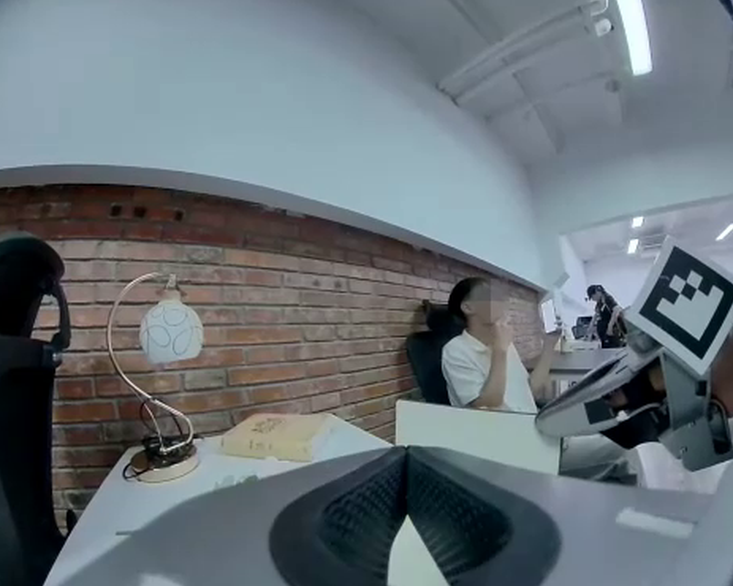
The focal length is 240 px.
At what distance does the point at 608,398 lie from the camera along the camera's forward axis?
10.7 centimetres

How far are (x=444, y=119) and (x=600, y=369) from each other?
1.825 metres

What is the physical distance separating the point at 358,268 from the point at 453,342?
48.9 centimetres

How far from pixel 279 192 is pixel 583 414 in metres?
0.820

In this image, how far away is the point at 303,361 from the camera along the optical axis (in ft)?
2.508

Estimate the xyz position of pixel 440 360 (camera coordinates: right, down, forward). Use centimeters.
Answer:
(31.7, 28.7, 96.4)

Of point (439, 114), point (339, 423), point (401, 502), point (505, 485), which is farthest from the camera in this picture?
point (439, 114)

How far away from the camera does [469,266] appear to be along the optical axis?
4.871 ft

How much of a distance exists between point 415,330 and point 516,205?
1.832m

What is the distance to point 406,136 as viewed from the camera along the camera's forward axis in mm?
1120

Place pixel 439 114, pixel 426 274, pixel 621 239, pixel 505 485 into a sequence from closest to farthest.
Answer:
pixel 505 485 → pixel 426 274 → pixel 439 114 → pixel 621 239

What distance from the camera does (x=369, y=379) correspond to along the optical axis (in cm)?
89.0

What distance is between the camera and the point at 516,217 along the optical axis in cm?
193.6

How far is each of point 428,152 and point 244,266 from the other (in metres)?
1.082

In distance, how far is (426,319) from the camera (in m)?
1.033

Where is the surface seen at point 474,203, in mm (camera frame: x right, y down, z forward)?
(666, -594, 1416)

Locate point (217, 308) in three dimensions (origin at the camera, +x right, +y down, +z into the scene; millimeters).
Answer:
(-433, 33, 660)

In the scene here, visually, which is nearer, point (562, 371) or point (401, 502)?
point (401, 502)

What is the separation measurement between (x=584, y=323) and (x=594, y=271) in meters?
2.419

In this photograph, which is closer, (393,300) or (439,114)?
(393,300)

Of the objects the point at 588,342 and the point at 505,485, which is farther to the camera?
the point at 588,342

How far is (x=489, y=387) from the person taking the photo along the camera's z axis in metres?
0.741

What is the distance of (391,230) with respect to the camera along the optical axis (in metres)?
0.991
